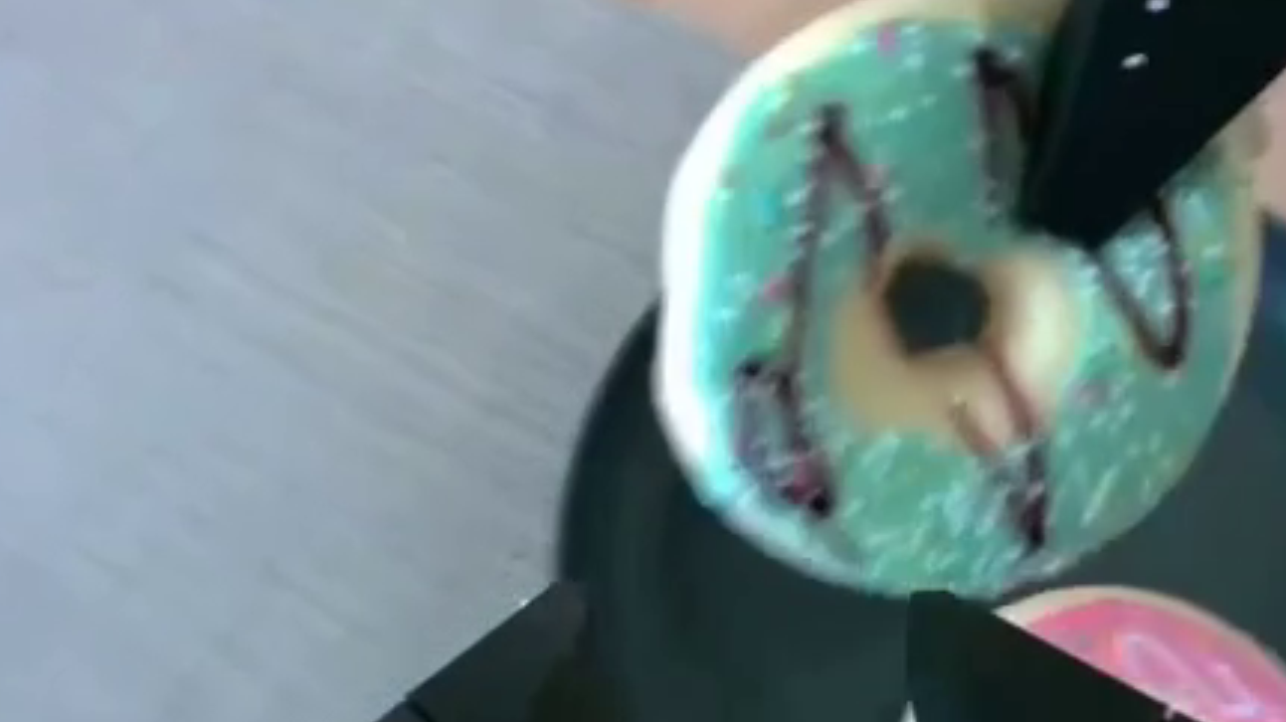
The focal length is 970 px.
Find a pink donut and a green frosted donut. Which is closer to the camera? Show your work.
Pink donut: at (1174, 672), depth ≈ 17.0 cm
Green frosted donut: at (956, 290), depth ≈ 11.9 cm
Comparison: 11.9 < 17.0
Closer to the camera: green frosted donut
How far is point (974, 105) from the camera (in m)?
0.11
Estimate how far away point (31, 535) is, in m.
0.25
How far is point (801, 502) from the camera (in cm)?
12.0
